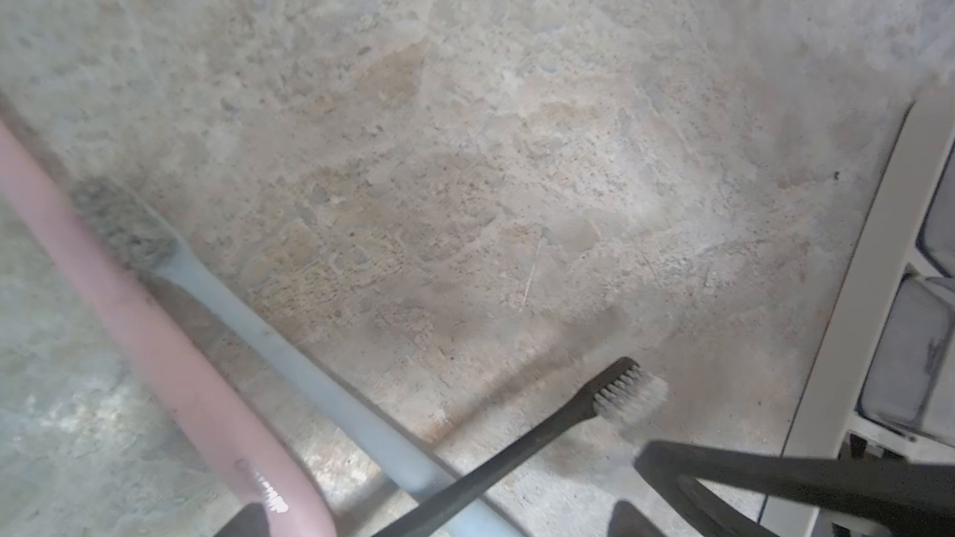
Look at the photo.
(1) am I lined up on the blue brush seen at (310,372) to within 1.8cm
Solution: Nope.
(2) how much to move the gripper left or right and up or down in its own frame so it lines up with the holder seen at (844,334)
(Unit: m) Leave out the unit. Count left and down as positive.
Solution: (-0.188, 0.026)
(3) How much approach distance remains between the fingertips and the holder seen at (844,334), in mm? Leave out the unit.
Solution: 103
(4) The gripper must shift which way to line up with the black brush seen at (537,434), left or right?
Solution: right
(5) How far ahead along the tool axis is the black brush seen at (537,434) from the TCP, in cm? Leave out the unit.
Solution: 3.7
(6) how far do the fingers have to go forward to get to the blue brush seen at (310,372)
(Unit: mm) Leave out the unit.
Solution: 26
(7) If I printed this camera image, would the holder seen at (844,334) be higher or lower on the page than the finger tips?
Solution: Higher.
